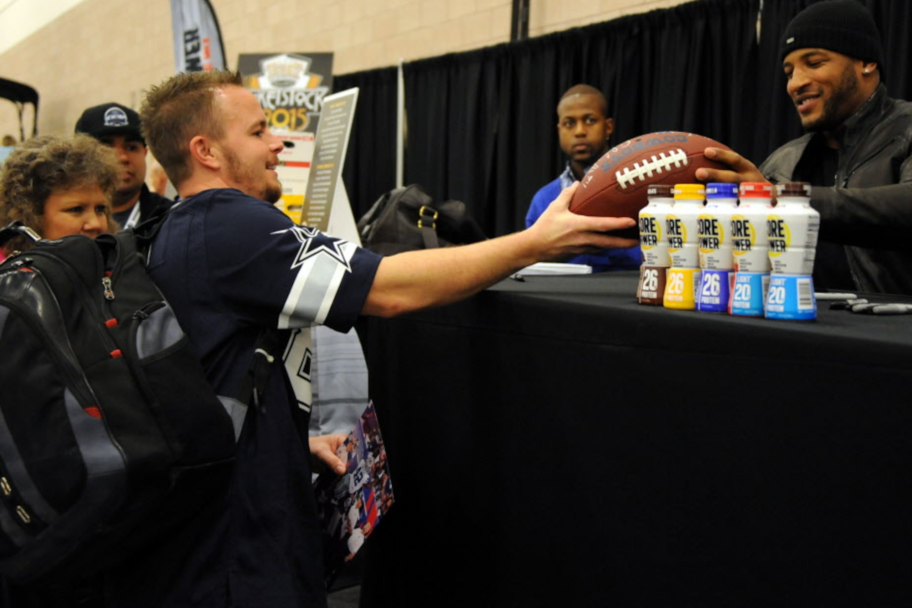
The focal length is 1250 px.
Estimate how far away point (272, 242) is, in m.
1.92
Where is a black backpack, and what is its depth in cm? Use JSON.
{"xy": [415, 222], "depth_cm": 386.8}
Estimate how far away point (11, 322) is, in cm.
179.5
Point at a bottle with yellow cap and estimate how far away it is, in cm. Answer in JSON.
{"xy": [684, 246], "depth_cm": 184.6}
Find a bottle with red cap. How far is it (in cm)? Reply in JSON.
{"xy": [751, 249], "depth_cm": 174.1}
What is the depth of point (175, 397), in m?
1.82
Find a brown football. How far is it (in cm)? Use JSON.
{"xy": [641, 172], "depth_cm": 207.0}
